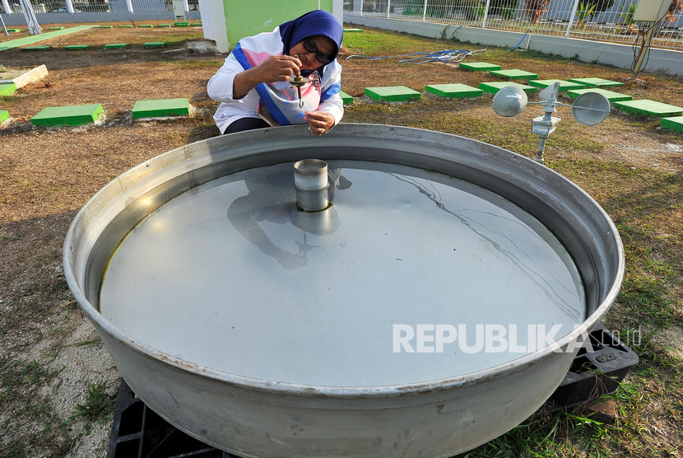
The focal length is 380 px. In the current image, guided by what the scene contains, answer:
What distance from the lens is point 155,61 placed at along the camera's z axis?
363 inches

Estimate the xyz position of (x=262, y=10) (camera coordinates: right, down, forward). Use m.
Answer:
(-1.90, -5.23, 9.15)

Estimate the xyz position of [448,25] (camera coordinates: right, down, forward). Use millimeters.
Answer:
(3995, -7545, 14219)

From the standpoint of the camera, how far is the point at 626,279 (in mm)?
2348

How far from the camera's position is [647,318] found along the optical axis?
82.0 inches

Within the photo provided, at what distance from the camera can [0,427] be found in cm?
155

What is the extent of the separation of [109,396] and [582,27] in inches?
535

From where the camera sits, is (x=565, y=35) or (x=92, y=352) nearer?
(x=92, y=352)

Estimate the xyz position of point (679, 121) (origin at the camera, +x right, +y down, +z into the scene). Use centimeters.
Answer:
(423, -135, 479)

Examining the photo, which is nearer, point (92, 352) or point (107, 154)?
point (92, 352)

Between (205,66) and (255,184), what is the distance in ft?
24.7

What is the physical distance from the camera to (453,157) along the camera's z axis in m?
2.29

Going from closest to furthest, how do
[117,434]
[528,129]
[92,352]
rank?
[117,434]
[92,352]
[528,129]

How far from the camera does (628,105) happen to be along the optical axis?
18.2ft

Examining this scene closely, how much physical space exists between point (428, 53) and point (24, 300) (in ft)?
34.4

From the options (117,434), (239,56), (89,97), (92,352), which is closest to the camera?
(117,434)

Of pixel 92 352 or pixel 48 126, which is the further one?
pixel 48 126

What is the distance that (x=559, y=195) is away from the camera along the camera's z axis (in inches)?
69.2

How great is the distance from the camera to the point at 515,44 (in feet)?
38.6

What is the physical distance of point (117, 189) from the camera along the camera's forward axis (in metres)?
1.71

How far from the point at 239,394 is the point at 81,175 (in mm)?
3578

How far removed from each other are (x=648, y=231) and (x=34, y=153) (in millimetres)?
5646

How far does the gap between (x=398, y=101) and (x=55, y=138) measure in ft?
14.8
